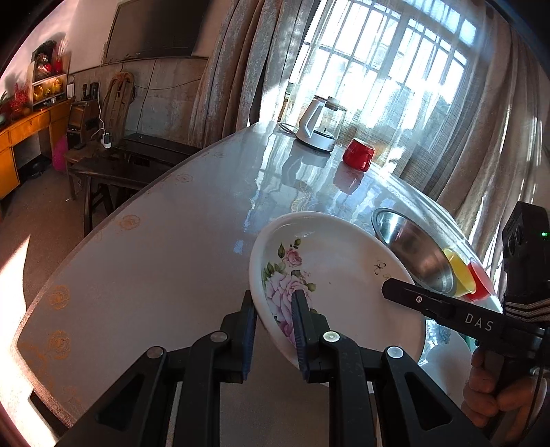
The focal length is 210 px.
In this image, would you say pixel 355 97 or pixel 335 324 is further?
pixel 355 97

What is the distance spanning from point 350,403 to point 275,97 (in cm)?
112.3

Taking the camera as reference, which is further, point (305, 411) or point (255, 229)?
point (255, 229)

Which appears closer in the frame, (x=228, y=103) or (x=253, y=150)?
(x=253, y=150)

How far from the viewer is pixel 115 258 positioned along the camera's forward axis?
0.538 ft

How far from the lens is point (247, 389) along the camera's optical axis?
0.412 feet

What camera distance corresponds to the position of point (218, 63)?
78.7 centimetres

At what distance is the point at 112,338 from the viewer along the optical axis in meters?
0.12

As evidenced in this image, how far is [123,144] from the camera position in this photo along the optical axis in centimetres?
108.4

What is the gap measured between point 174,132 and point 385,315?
152.2 cm

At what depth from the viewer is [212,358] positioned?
0.214 ft

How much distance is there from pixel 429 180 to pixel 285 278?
1275 millimetres

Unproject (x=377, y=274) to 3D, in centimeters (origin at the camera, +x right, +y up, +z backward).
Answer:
(9.7, -3.2, -18.0)

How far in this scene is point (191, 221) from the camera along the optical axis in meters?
0.23

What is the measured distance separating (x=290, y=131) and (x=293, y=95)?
44.1cm

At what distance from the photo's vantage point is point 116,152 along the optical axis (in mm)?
1061

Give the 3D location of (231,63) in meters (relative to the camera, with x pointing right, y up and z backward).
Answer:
(-0.213, 0.910, -0.786)
